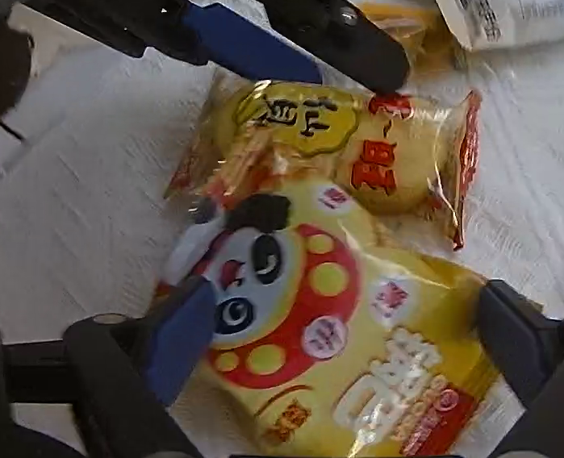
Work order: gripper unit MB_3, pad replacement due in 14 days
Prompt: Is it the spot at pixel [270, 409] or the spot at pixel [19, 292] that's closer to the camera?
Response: spot at pixel [270, 409]

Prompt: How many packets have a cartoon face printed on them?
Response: Just one packet shows a cartoon face.

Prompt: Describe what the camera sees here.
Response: A yellow snack packet with a cartoon panda face lies on a white textured surface, with a clear-wrapped snack with red and black characters just behind it. Dark gripper fingers with blue pads reach in from the left and right near the panda packet, and more dark and blue hardware shows at the top. Parts of other packaging are visible at the top right.

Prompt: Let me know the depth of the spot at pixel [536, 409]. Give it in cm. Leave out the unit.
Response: 6.9

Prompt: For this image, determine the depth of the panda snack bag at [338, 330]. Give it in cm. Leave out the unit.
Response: 13.3

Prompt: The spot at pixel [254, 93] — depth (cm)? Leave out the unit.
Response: 20.0

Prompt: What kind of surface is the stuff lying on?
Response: A white textured cloth or paper covering.

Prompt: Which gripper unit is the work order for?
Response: The work order is for gripper unit MB_3.

